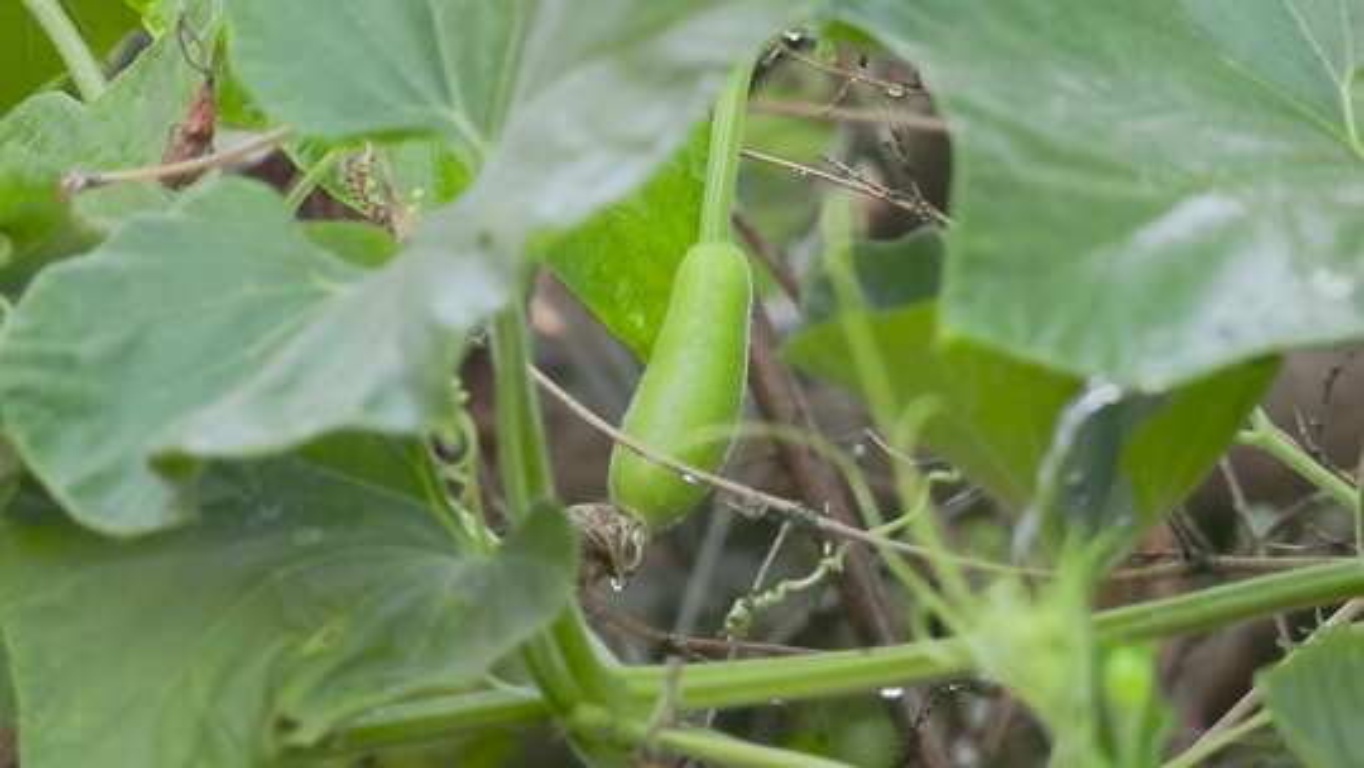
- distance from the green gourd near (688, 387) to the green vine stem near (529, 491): 13 cm
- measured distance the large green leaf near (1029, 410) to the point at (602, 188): 14 cm
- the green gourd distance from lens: 120 cm
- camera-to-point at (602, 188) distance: 98 cm
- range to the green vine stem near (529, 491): 108 cm
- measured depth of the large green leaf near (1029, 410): 104 cm
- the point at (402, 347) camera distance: 98 cm
